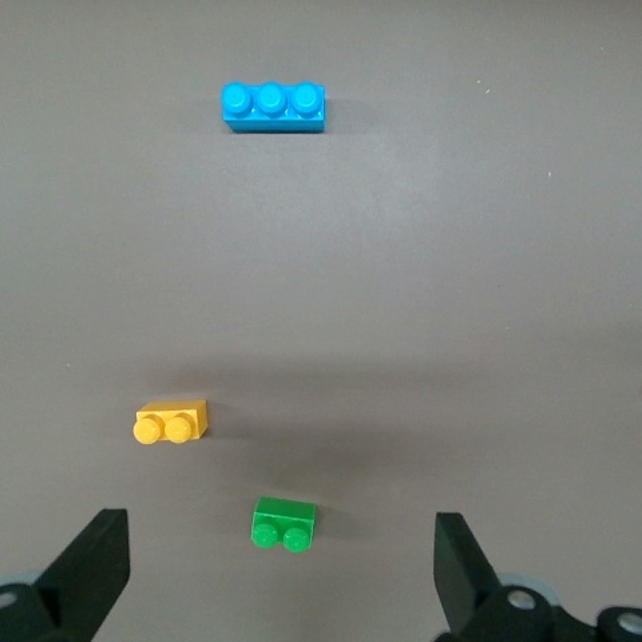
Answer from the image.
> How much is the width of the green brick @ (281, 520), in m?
0.043 m
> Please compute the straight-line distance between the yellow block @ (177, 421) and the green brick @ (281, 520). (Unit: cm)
14.8 cm
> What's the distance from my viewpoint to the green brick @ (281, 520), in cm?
52.9 cm
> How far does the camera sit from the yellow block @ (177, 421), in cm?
50.3 cm
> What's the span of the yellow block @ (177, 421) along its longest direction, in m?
0.069 m
